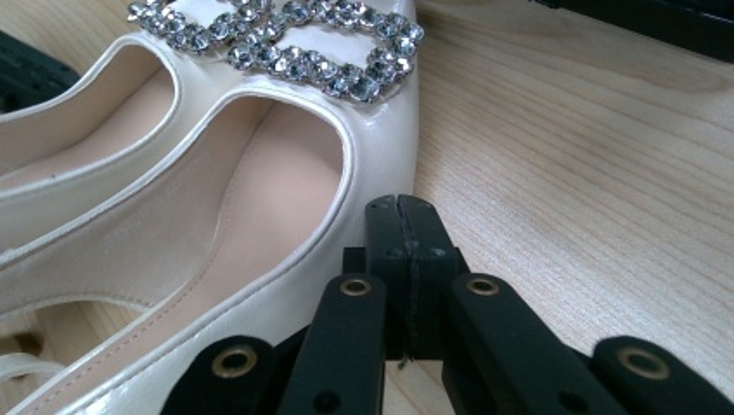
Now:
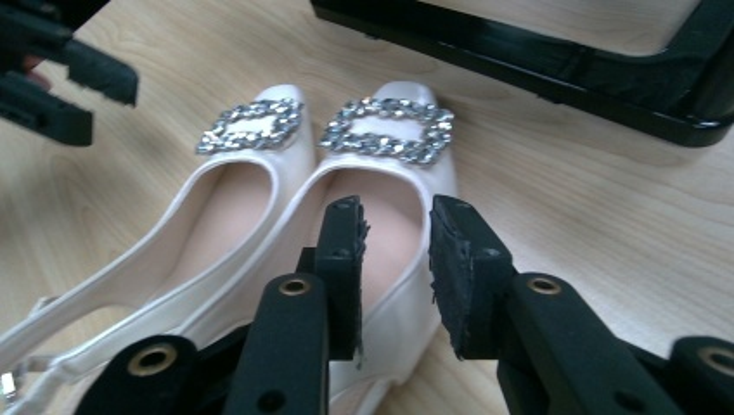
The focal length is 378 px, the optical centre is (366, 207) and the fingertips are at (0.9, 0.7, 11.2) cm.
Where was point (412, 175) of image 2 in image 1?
[338, 115]
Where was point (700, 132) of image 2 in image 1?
out of view
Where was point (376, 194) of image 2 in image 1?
[293, 134]
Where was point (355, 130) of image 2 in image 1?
[284, 43]
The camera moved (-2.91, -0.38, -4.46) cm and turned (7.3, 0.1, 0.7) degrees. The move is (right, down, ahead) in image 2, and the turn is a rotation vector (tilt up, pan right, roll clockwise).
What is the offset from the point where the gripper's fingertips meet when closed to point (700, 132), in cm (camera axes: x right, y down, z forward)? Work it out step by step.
In image 1: out of view, so can't triangulate
Estimated depth ≈ 15.8 cm
Right of the camera ≈ 14.1 cm
Down from the camera ≈ -3.2 cm
Offset = (right, down, depth) - fingertips = (14.1, -3.2, 15.8) - (0.9, 0.7, 11.2) = (13.2, -3.9, 4.6) cm
Is that point where the fingertips would close? no
